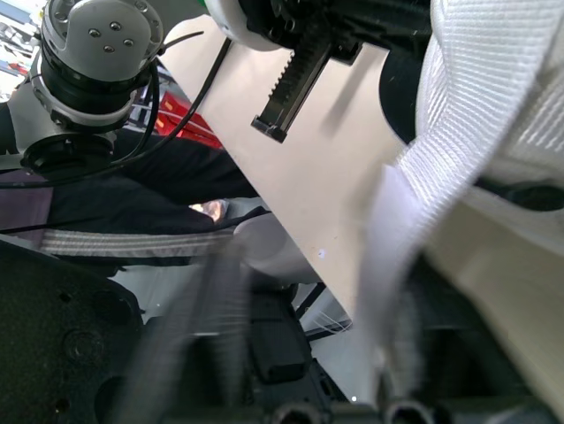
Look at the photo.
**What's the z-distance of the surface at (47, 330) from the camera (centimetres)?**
17.6 cm

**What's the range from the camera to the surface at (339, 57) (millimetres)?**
133 mm

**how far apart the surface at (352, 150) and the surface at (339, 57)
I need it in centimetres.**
4.3 cm

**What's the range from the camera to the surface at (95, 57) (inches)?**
7.1 in

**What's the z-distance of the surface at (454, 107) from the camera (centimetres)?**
6.8 cm

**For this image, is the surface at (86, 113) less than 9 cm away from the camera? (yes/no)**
no

